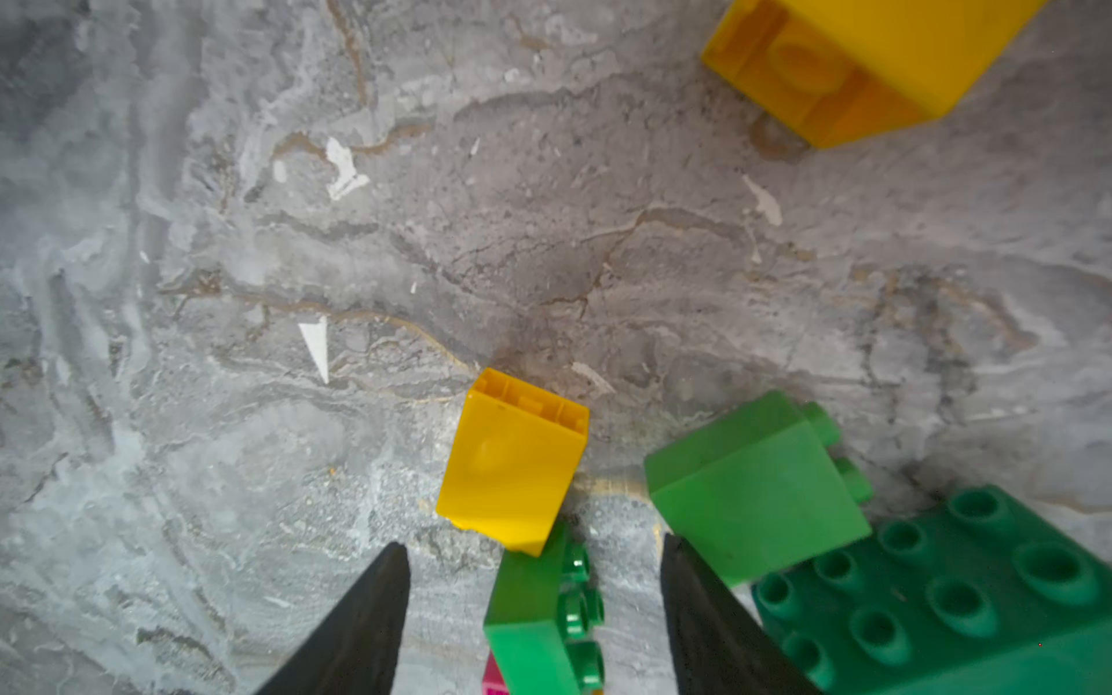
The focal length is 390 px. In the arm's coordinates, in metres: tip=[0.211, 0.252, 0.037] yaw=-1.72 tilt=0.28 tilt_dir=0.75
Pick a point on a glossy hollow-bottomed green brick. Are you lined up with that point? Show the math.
Glossy hollow-bottomed green brick: pixel (546, 609)
Spot straight below the gripper: (532, 532)
Gap right in the image ≈ 0.006 m
Gap up in the image ≈ -0.009 m
Image right, in the arm's axes = (cos(yaw), sin(yaw)) = (cos(-1.72), sin(-1.72)) = (-0.149, -0.989)
Image up, in the arm's axes = (-sin(yaw), cos(yaw)) = (0.989, -0.149)
Move = gap right × image right + gap up × image up = 0.006 × (-0.149, -0.989) + (-0.009) × (0.989, -0.149) = (-0.010, -0.005) m
Goal = tip + move = (0.211, 0.252) + (-0.010, -0.005) = (0.201, 0.247) m
Length of the move = √((-0.010)² + (-0.005)²) = 0.011 m
Lined up (within 0.02 m)? 0.011 < 0.02, so yes
